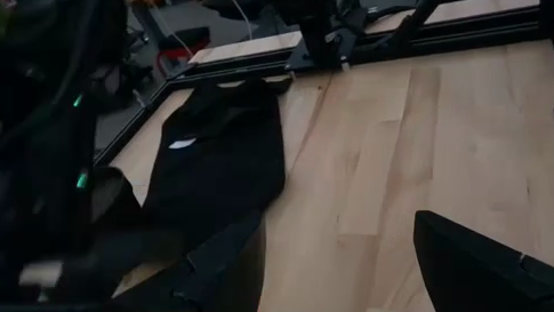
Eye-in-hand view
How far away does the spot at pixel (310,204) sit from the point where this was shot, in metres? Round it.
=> 0.46 metres
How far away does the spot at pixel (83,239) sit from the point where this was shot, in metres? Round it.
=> 0.27 metres
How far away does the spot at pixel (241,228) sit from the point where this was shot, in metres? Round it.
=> 0.09 metres
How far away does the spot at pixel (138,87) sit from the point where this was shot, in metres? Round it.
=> 3.77 metres
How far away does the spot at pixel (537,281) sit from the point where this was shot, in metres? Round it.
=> 0.06 metres
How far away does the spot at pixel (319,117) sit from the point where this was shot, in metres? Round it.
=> 0.59 metres
